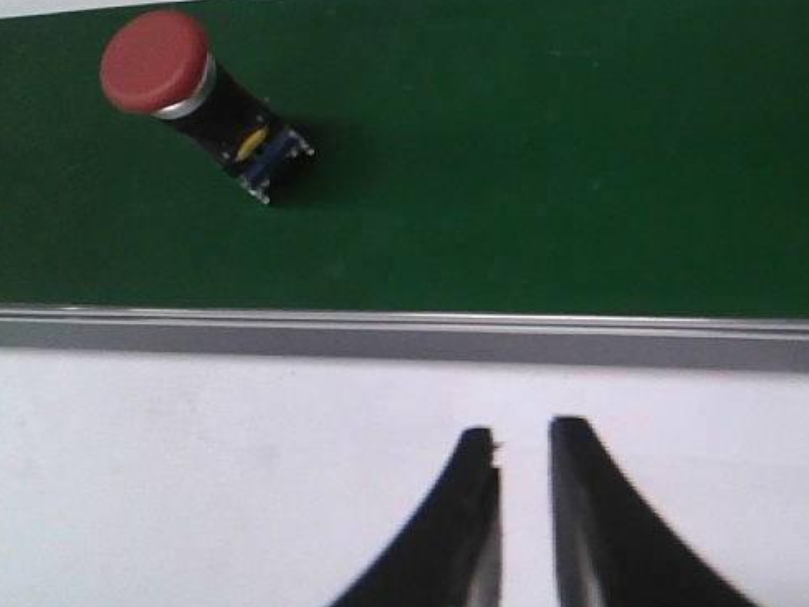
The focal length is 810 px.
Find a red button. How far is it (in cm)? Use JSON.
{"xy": [154, 58], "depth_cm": 25.5}
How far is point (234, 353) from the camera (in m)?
0.38
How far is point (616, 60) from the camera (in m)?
0.31
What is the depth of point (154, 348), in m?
0.39
